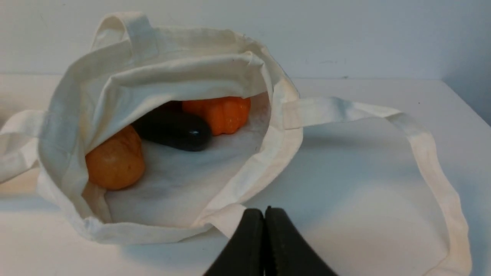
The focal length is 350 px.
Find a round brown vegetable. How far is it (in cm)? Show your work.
Position in the image: (114, 160)
Endpoints: (90, 182), (141, 147)
Size in the image = sqrt((141 - 90)^2 + (182 - 147)^2) = 62 px
True size ≈ 5.7 cm
Distance = focal length * true size / size in the image = 350 * 5.7 / 62 = 32.2 cm
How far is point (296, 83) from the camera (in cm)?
55.8
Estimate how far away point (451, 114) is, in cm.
49.6
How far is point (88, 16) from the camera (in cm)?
50.5
